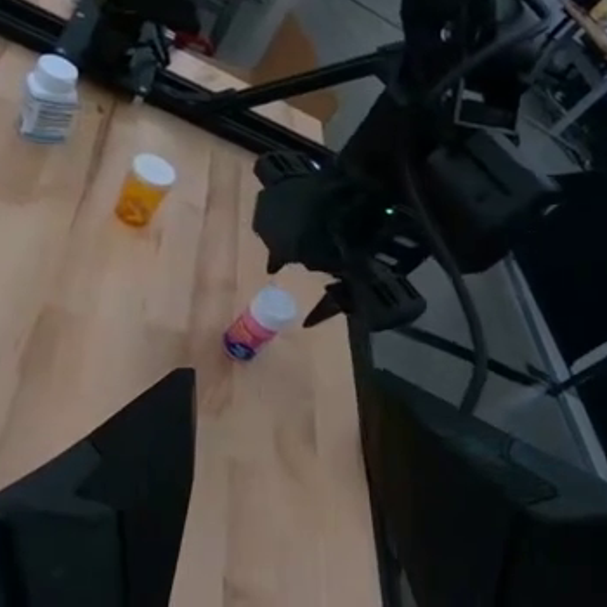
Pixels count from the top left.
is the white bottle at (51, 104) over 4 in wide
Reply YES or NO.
NO
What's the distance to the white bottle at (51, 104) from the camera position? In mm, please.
571 mm
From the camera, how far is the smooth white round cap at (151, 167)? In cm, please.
56.5 cm
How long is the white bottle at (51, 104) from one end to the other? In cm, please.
9.1 cm
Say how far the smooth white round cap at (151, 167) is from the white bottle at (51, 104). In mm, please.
123 mm
